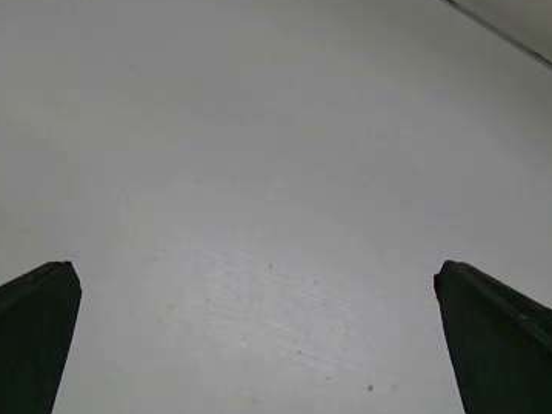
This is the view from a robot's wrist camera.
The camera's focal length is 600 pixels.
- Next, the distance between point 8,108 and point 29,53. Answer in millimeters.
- The distance is about 53mm.
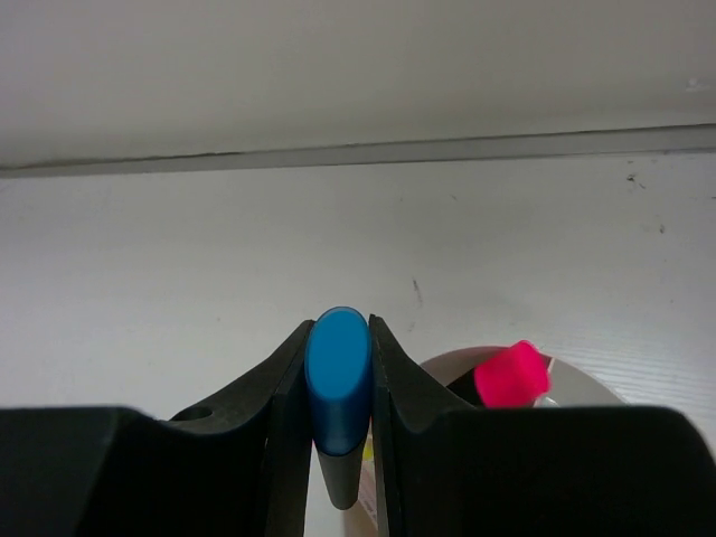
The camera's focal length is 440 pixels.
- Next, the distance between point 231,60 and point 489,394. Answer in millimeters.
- The distance is about 329mm.
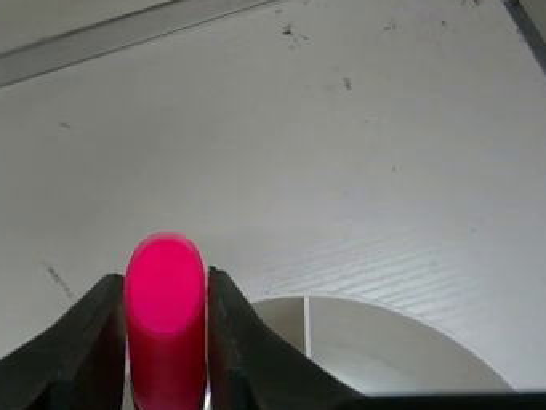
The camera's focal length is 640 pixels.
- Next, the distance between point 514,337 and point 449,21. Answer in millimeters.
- The distance is about 166mm.
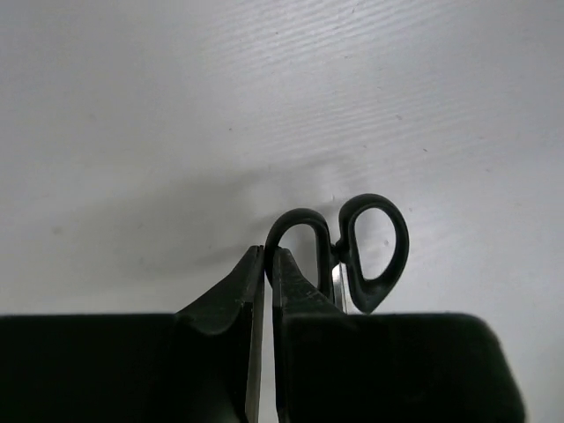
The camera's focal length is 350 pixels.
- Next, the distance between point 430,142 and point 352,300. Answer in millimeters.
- The distance is about 85mm.
